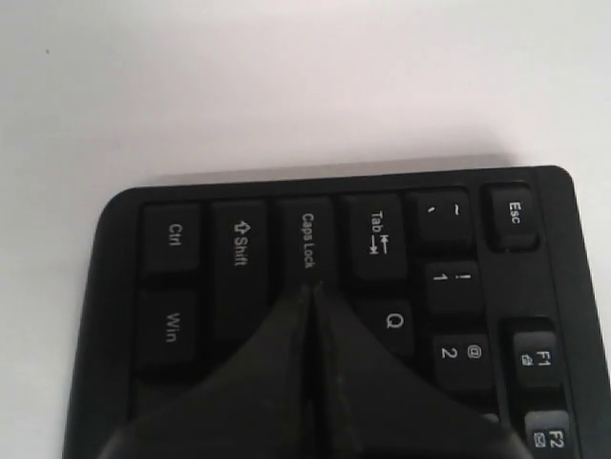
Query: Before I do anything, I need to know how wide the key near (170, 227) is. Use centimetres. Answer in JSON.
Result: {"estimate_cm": 1.6}
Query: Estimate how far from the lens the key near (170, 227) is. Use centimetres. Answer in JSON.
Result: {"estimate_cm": 13.1}
